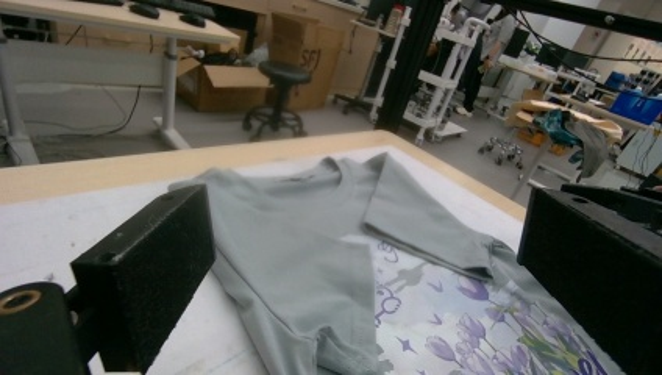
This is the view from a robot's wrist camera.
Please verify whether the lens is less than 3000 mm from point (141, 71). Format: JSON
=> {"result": true}
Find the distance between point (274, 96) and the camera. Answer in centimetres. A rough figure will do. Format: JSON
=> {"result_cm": 245}
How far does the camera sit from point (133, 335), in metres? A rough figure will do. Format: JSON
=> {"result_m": 0.06}
